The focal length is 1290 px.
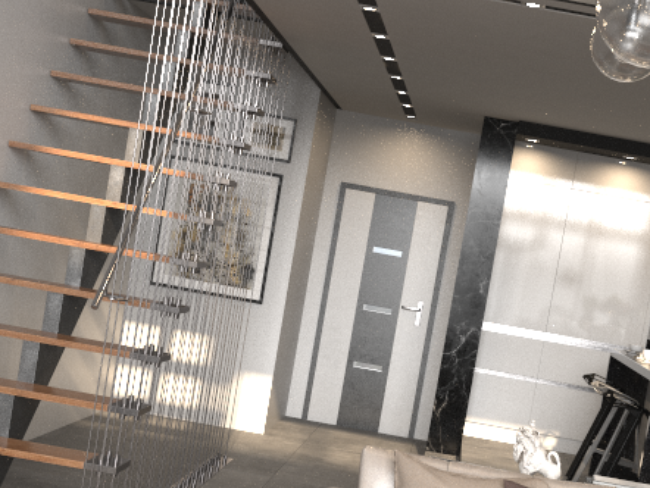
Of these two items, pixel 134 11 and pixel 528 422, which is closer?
pixel 134 11

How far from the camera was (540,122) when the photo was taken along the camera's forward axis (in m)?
9.28

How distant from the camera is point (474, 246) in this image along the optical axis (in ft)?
31.2

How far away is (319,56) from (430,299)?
11.1 ft

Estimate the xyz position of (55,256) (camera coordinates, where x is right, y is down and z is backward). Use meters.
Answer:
(-1.64, 0.09, -8.14)

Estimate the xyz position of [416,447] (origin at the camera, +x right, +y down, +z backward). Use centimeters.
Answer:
(75, 167, -1044)

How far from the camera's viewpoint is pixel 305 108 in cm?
989

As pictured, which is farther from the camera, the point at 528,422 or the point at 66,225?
the point at 528,422

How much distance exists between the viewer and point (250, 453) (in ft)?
29.3

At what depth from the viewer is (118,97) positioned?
8940mm

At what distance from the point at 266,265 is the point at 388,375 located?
1.74 meters

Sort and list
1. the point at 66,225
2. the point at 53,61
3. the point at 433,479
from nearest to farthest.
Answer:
1. the point at 433,479
2. the point at 53,61
3. the point at 66,225

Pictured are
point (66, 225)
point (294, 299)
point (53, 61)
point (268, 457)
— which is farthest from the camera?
point (294, 299)

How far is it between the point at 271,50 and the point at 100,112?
132cm

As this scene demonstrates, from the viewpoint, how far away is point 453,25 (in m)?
6.17

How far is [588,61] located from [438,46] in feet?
2.78

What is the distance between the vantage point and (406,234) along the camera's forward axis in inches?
431

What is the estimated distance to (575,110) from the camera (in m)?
8.30

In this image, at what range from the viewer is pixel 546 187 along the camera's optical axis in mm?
9799

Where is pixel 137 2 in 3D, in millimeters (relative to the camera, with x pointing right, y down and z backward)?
(-1215, -1578, -8865)

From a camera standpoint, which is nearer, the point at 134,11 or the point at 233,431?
the point at 134,11

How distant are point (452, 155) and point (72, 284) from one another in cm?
507

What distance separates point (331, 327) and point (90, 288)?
4.67 metres
